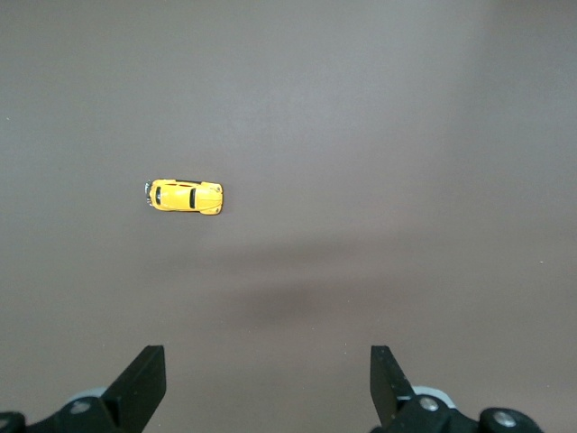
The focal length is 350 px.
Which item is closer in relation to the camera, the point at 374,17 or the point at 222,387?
the point at 374,17

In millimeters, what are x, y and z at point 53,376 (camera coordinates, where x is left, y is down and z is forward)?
(394, 259, 574)

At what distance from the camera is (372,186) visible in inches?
21.00

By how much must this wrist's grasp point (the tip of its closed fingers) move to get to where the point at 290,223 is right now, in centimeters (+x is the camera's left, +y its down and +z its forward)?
(-0.9, -5.8, 37.6)

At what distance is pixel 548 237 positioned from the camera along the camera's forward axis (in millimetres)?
553

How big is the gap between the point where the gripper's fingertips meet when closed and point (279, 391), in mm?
480

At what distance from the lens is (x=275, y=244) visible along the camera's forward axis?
0.55m

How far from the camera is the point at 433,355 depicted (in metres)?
0.58

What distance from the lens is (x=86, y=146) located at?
514 millimetres

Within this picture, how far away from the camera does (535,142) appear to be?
0.53 meters

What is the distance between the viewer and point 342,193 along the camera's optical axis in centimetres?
53.4

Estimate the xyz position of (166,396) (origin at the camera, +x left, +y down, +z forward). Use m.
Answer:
(0.211, 0.297, 0.584)

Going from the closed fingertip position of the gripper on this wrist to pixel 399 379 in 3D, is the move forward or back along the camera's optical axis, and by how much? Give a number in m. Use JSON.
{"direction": "back", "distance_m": 0.045}

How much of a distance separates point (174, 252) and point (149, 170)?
0.424ft

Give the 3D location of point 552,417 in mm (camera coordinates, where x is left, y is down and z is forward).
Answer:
(-456, 344, 607)

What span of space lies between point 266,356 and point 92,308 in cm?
29.1

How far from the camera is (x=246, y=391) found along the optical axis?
58.6cm

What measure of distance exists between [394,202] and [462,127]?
15.0 cm

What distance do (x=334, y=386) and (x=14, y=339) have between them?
20.79 inches

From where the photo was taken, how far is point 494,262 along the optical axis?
55.8 centimetres

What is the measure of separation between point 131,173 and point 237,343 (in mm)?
315

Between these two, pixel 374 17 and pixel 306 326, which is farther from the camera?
pixel 306 326

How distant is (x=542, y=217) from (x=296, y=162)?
0.40 m

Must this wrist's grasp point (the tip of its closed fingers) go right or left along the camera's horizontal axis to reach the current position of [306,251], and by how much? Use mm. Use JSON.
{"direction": "right", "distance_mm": 33}

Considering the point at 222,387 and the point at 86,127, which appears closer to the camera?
the point at 86,127
